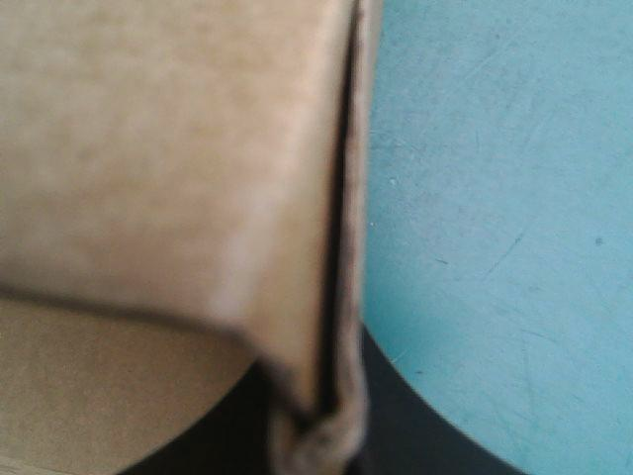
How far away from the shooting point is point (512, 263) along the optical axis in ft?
0.796

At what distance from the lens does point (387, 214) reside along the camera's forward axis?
0.824ft

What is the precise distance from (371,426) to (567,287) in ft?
0.660

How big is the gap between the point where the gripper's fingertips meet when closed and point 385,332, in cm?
13.1

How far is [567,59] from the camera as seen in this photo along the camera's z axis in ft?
0.817

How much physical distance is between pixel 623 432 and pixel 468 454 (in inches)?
8.61

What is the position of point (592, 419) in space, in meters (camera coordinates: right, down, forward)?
(0.131, 0.096, 0.232)

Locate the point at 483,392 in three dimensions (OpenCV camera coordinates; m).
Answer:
(0.081, 0.086, 0.239)

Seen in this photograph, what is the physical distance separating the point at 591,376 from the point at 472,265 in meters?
0.074

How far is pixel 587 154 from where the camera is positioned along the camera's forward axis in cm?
24.3

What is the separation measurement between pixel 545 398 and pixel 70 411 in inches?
8.59

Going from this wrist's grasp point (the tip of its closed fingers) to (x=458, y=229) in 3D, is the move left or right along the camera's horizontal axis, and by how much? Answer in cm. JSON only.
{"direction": "right", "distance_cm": 7.1}

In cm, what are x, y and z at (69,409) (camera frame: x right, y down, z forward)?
(-10.8, 8.6, 21.7)

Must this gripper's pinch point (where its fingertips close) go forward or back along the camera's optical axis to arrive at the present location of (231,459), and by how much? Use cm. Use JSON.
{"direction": "back", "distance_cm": 6.1}

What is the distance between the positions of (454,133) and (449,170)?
0.020 meters

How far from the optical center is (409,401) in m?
0.080

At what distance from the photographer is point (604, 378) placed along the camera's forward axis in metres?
0.233

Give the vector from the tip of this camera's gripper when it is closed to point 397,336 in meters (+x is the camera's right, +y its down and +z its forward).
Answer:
(0.040, 0.029, 0.123)

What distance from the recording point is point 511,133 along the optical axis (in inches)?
9.78

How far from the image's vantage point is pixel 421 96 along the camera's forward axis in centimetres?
25.5

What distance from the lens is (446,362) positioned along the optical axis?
0.793 feet

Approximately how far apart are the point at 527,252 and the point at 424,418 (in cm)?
18.9
